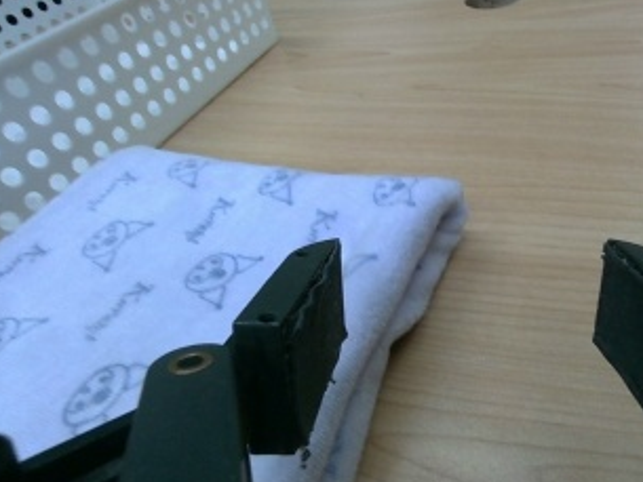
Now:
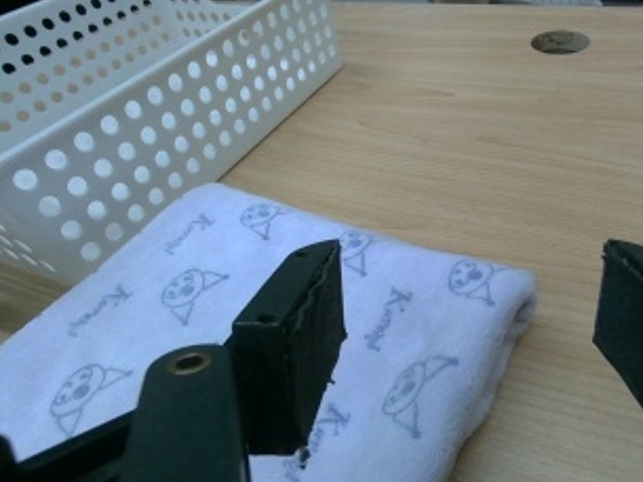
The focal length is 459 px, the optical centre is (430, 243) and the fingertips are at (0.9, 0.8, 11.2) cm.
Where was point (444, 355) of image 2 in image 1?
[365, 253]
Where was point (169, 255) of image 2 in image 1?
[91, 212]
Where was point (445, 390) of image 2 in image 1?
[365, 281]
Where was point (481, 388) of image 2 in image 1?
[405, 283]
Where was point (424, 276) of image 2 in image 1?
[349, 194]
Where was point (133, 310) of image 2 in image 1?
[51, 264]
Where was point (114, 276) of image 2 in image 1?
[31, 236]
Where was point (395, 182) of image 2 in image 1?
[331, 133]
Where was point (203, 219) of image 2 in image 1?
[127, 177]
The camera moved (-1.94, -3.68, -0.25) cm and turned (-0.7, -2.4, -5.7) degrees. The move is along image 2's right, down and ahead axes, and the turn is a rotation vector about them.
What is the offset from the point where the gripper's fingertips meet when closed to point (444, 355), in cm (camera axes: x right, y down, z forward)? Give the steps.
In image 1: (365, 253)
Lens distortion: small
With the camera's turn undone = (365, 253) rotated by (0.7, 2.4, 5.7) degrees = (384, 242)
Parallax in y = 242 - 355 = -113 px
Pixels from centre = 242 - 243 = -1 px
Depth = (focal length * move down - pixels from centre * move ahead) / parallax = (459 * (-3.68) - (-1) * (-0.25)) / (-113) = (-1689.12 - 0.25) / (-113) = -1689.37 / (-113) = 15.0 cm
Right of the camera = (x - centre x) * depth / focal length = (444 - 430) * 15.0 / 459 = 0.5 cm
Down from the camera = (y - centre y) * depth / focal length = (355 - 243) * 15.0 / 459 = 3.7 cm
From the fingertips = (right, down, depth) - fingertips = (0.5, 3.7, 15.0) - (0.9, 0.8, 11.2) = (-0.4, 2.9, 3.8) cm
Would closing now pinch that exact spot? no
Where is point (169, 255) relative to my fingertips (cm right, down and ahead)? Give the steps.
In image 1: (91, 212)
Lens distortion: small
With the camera's turn undone = (91, 212) rotated by (0.7, 2.4, 5.7) degrees = (124, 176)
Parallax in y = 176 - 255 = -79 px
Pixels from centre = 176 - 243 = -67 px
Depth = (focal length * move down - pixels from centre * move ahead) / parallax = (459 * (-3.68) - (-67) * (-0.25)) / (-79) = (-1689.12 - 16.75) / (-79) = -1705.87 / (-79) = 21.6 cm
Right of the camera = (x - centre x) * depth / focal length = (169 - 430) * 21.6 / 459 = -12.3 cm
Down from the camera = (y - centre y) * depth / focal length = (255 - 243) * 21.6 / 459 = 0.6 cm
From the fingertips = (right, down, depth) - fingertips = (-12.3, 0.6, 21.6) - (0.9, 0.8, 11.2) = (-13.2, -0.2, 10.4) cm
Would closing now pinch that exact spot? no
